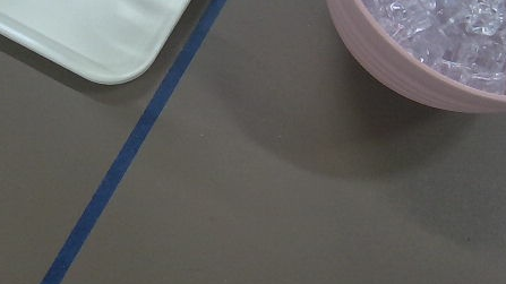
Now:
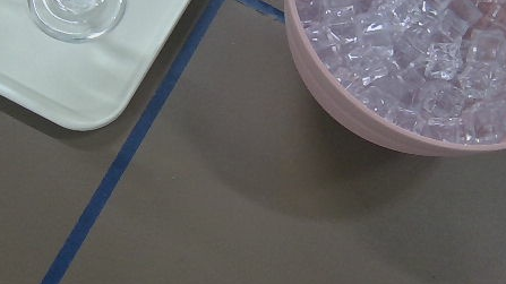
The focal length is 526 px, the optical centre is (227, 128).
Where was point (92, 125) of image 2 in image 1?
[119, 78]
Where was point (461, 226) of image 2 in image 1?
[496, 189]
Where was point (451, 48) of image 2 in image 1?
[494, 2]
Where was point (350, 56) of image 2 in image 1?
[392, 6]
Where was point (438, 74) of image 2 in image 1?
[480, 29]
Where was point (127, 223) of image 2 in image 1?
[155, 179]
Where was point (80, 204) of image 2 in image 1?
[107, 159]
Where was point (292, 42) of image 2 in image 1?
out of view
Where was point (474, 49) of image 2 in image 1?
out of view
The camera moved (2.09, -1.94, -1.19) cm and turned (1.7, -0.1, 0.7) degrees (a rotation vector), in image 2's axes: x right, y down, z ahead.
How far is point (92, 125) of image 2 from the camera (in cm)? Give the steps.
Same point in image 1: (119, 78)
Lens distortion: small
Without the rotation = (119, 78) rotated by (-1.7, 0.1, -0.7) degrees = (120, 95)
Shift in y = 95 − 125 = -30 px
Pixels from centre = 95 − 128 = -33 px
Depth = (focal length × move down − pixels from centre × move ahead) / shift = (526 × (-1.94) − (-33) × (-1.19)) / (-30) = (-1020.44 − 39.27) / (-30) = -1059.71 / (-30) = 35.3 cm
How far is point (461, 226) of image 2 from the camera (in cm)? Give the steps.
Same point in image 1: (496, 189)
Lens distortion: small
Without the rotation = (496, 189) rotated by (-1.7, 0.1, -0.7) degrees = (499, 202)
Shift in x = 499 − 461 = 38 px
Pixels from centre = 499 − 227 = 272 px
Depth = (focal length × move right − pixels from centre × move ahead) / shift = (526 × 2.09 − 272 × (-1.19)) / 38 = (1099.34 − (-323.68)) / 38 = 1423.02 / 38 = 37.4 cm
